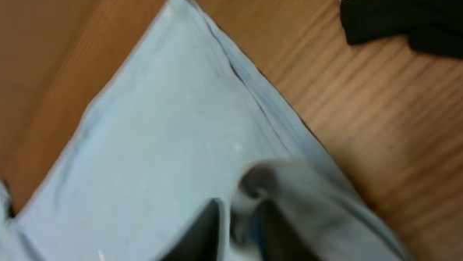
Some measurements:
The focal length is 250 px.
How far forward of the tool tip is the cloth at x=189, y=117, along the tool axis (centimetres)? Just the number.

15.6

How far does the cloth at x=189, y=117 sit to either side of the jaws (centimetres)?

left: 5.1

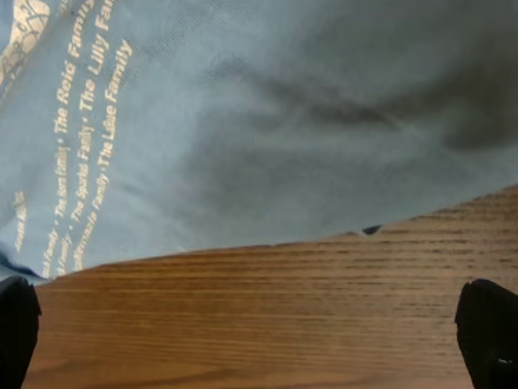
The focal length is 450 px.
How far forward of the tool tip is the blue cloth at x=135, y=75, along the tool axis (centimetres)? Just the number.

7.4

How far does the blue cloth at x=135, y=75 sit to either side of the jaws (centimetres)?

left: 3.8

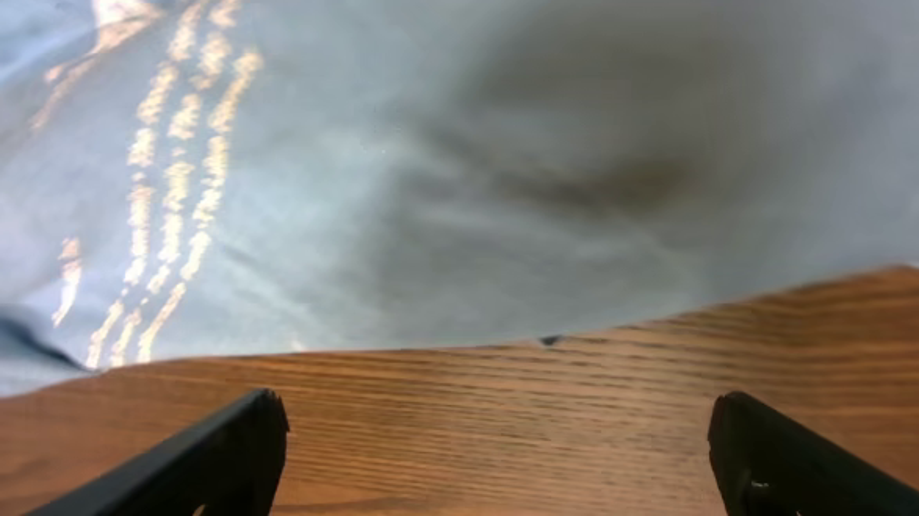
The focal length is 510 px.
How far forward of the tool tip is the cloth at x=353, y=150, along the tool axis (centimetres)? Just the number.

7.5

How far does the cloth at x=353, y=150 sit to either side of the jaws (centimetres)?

left: 4.3

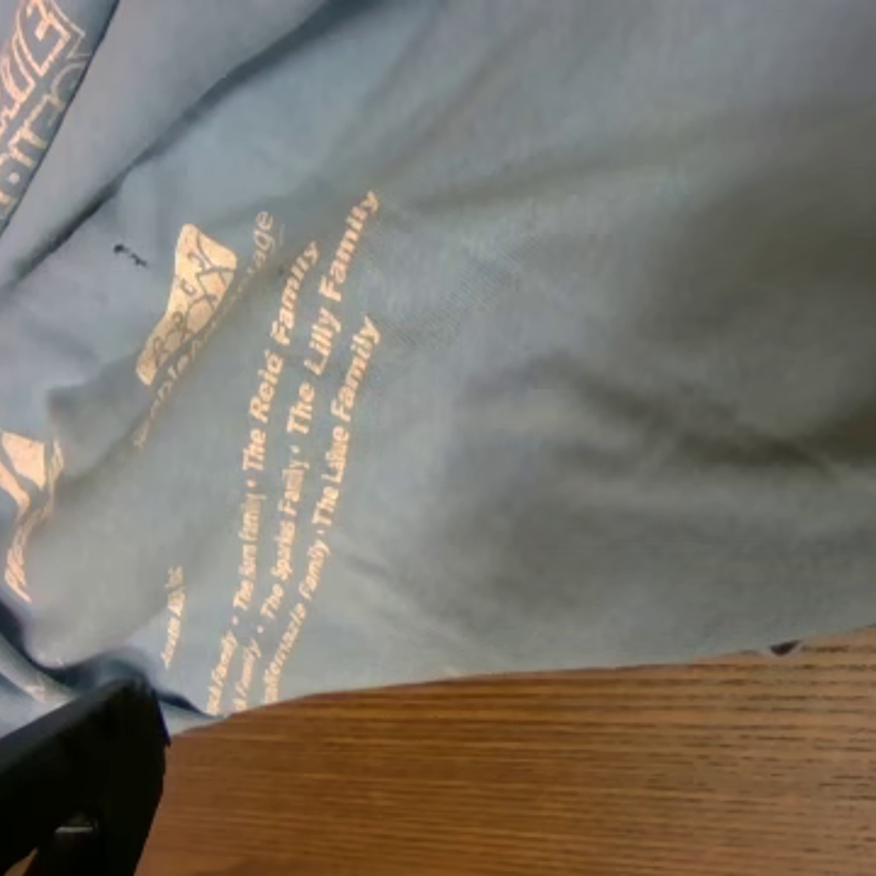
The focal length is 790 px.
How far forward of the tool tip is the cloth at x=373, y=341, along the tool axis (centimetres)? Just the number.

8.0

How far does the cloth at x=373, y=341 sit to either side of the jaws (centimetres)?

left: 3.2

